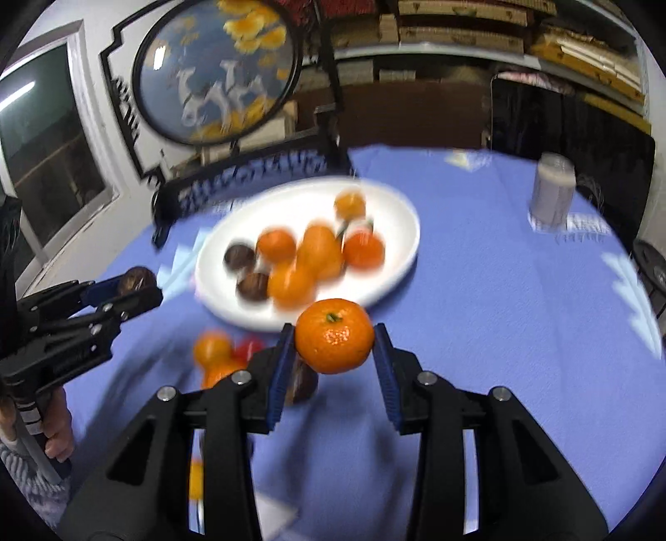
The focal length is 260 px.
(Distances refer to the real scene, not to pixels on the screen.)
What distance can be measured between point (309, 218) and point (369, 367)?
224mm

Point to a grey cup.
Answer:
(552,194)

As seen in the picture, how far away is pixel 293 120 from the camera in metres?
1.038

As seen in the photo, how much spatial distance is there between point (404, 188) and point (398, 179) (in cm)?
3.5

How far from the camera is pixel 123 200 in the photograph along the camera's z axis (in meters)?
0.948

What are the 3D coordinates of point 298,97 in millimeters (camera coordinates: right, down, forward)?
(-161, -773, 995)

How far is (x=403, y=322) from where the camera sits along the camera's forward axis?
8.28 inches

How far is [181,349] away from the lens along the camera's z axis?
22.0cm

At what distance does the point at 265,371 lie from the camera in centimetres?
8.2

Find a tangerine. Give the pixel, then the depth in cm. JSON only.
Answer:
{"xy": [334, 336], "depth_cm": 10.5}

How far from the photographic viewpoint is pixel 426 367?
176mm

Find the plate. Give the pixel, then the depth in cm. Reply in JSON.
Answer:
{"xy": [391, 217], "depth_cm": 29.6}

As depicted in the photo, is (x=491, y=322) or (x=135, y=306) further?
(x=491, y=322)

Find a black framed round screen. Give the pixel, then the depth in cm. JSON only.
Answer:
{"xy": [217, 71], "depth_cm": 29.7}

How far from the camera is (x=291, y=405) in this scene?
0.169 m

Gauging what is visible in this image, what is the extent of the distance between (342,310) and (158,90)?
473mm

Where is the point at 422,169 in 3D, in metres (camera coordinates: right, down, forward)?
(0.165, -0.175, 0.430)

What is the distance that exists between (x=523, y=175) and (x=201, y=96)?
59.8cm

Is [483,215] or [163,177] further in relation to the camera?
[163,177]

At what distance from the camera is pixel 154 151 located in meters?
1.040

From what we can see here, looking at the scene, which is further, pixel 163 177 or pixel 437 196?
pixel 163 177
